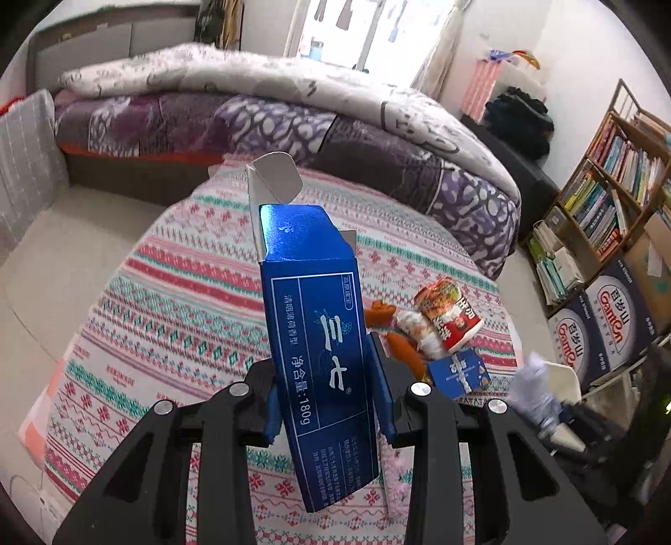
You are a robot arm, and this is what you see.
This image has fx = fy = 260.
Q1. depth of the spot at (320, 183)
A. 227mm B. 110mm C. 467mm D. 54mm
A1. C

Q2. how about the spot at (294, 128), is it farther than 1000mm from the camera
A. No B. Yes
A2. A

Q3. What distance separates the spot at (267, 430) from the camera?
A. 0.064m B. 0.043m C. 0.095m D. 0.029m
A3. A

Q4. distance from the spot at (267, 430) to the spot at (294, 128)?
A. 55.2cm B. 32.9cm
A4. A

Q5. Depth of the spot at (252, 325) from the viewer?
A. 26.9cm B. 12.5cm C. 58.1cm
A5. A

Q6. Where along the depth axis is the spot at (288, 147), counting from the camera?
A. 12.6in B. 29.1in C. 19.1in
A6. C

